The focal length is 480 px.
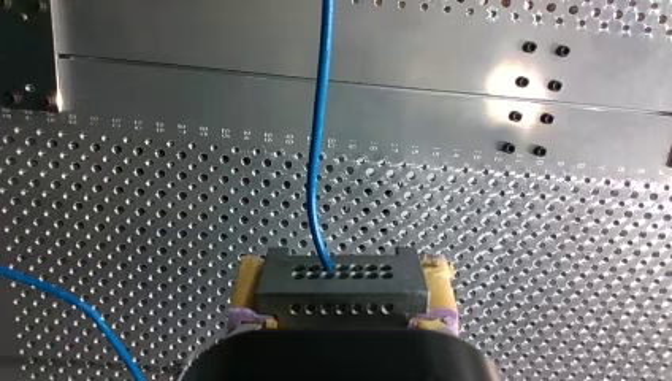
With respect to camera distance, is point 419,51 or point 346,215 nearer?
point 419,51

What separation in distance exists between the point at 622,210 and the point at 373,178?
252 mm

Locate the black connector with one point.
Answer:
(341, 284)

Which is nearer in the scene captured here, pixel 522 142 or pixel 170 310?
pixel 522 142

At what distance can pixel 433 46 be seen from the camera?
43.0cm

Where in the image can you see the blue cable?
[317, 159]

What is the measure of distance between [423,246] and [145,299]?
29.7 centimetres

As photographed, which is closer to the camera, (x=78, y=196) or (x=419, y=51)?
(x=419, y=51)

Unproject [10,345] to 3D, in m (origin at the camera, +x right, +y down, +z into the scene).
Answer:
(-0.356, 0.153, 0.519)

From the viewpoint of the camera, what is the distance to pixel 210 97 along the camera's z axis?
443 mm

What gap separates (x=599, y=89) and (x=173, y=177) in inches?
16.14

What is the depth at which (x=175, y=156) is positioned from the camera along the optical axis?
1.504 ft

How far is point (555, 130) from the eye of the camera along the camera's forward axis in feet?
1.490

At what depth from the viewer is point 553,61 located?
17.11 inches

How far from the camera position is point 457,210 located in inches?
18.94

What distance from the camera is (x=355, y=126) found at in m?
0.452

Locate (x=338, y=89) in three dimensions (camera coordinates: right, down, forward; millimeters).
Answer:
(0, -106, 441)

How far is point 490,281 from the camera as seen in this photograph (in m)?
0.503

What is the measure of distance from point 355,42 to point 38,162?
0.322 m
